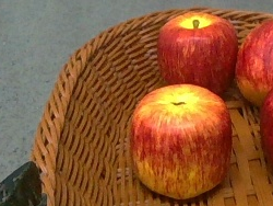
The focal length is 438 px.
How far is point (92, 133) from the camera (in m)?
0.305
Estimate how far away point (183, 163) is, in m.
0.253
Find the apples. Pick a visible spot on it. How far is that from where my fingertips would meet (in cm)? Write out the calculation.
Where the fingertips would meet: pixel (215, 169), depth ≈ 10.2 cm
Apples: pixel (180, 139), depth ≈ 25.0 cm
Forward = object depth - fingertip depth = 25.0 - 10.2 = 14.8 cm
Right of the fingertips ≈ -0.7 cm
Down from the fingertips ≈ 1.4 cm
Total distance = sqrt(forward^2 + right^2 + down^2) = sqrt(14.8^2 + (-0.7)^2 + 1.4^2) = 14.9 cm
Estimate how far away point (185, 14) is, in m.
0.381
